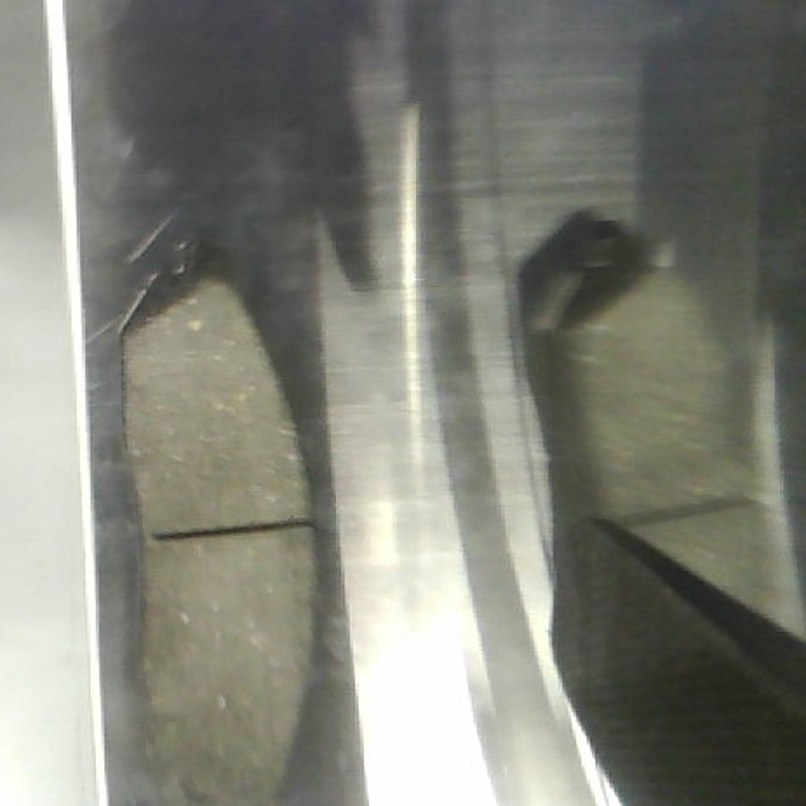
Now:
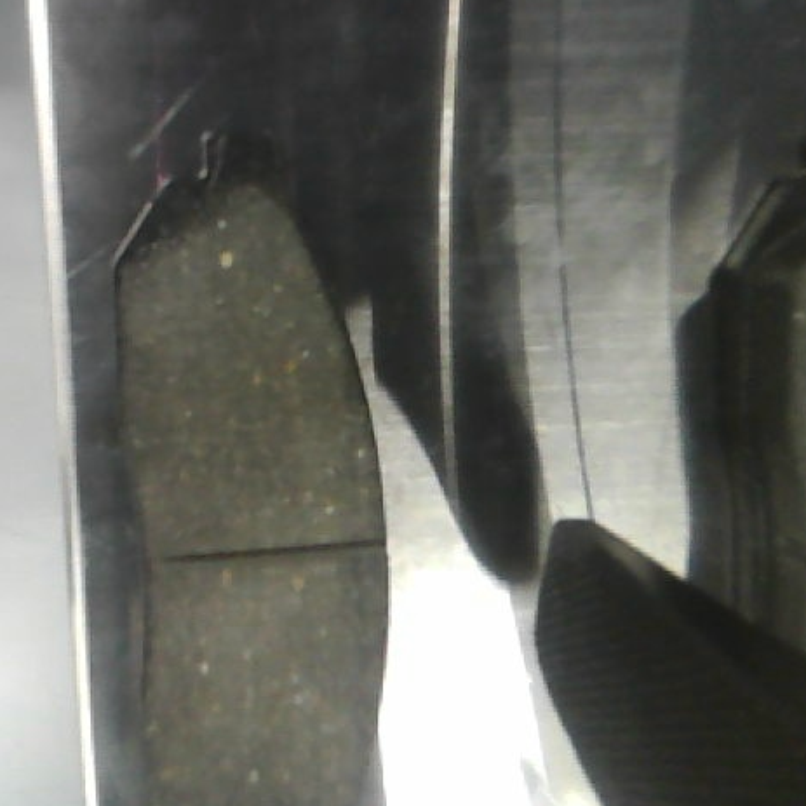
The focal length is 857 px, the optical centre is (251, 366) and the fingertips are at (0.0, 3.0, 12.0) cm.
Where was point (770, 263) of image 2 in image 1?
[566, 325]
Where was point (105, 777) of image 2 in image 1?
[109, 720]
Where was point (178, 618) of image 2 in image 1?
[165, 580]
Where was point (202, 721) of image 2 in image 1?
[183, 658]
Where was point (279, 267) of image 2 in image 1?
[232, 329]
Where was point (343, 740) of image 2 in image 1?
[287, 672]
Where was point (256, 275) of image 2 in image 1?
[217, 335]
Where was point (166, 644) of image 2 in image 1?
[156, 600]
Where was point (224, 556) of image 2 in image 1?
[198, 533]
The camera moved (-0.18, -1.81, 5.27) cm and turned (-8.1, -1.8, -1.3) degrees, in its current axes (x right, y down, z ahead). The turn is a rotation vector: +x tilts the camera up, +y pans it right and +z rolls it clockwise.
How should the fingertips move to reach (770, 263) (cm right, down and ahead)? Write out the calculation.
Same point in image 1: (566, 325)
Lens distortion: small
Without the rotation = (566, 325) rotated by (8.1, 1.8, 1.3) degrees = (605, 208)
Shift in x = 605 - 770 = -165 px
Pixels from centre = 605 - 251 = 354 px
Depth = (focal length * move right - pixels from centre * move ahead) / shift = (857 * (-0.18) - 354 * 5.27) / (-165) = (-154.26 - 1865.58) / (-165) = -2019.84 / (-165) = 12.2 cm
Right of the camera = (x - centre x) * depth / focal length = (770 - 251) * 12.2 / 857 = 7.4 cm
Down from the camera = (y - centre y) * depth / focal length = (263 - 366) * 12.2 / 857 = -1.5 cm
From the fingertips = (right, down, depth) - fingertips = (7.4, -1.5, 12.2) - (0.0, 3.0, 12.0) = (7.4, -4.5, 0.2) cm
Between the fingers? no
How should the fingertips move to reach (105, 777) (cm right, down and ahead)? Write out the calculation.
Same point in image 1: (109, 720)
Lens distortion: small
Without the rotation = (109, 720) rotated by (8.1, 1.8, 1.3) degrees = (136, 581)
Shift in y = 581 - 777 = -196 px
Pixels from centre = 581 - 366 = 215 px
Depth = (focal length * move down - pixels from centre * move ahead) / shift = (857 * (-1.81) - 215 * 5.27) / (-196) = (-1551.17 - 1133.05) / (-196) = -2684.22 / (-196) = 13.7 cm
Right of the camera = (x - centre x) * depth / focal length = (105 - 251) * 13.7 / 857 = -2.3 cm
Down from the camera = (y - centre y) * depth / focal length = (777 - 366) * 13.7 / 857 = 6.6 cm
From the fingertips = (right, down, depth) - fingertips = (-2.3, 6.6, 13.7) - (0.0, 3.0, 12.0) = (-2.3, 3.6, 1.7) cm
Between the fingers? no
